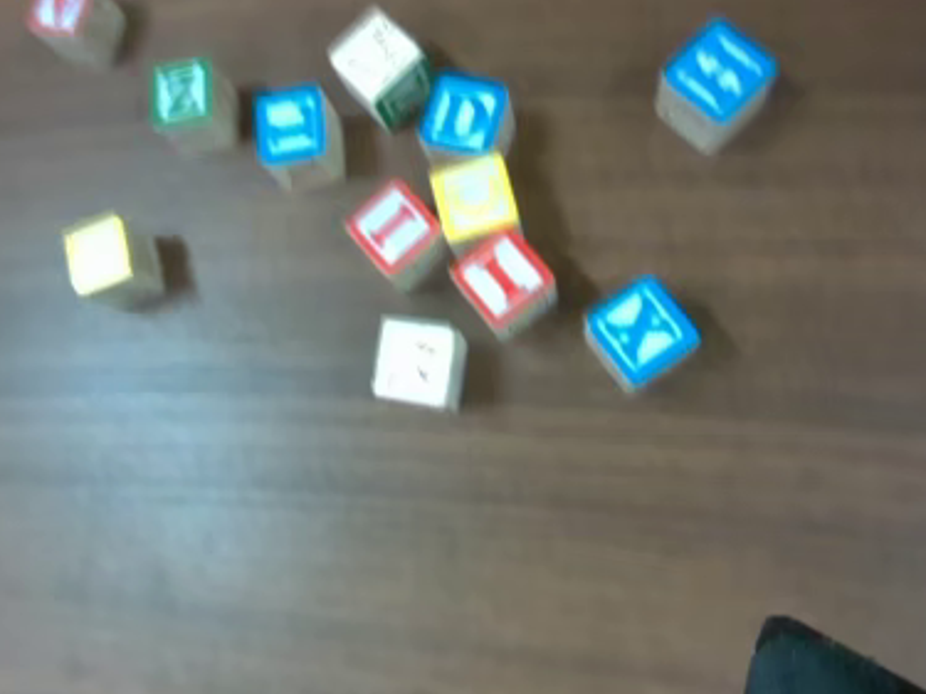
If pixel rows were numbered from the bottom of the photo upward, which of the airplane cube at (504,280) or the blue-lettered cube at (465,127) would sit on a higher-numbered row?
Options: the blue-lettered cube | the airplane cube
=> the blue-lettered cube
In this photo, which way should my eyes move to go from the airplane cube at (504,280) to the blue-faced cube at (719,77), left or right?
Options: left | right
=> right
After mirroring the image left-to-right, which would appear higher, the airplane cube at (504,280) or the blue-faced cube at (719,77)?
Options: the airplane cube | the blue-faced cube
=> the blue-faced cube
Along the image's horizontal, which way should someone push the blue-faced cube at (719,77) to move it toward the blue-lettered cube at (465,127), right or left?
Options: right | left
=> left
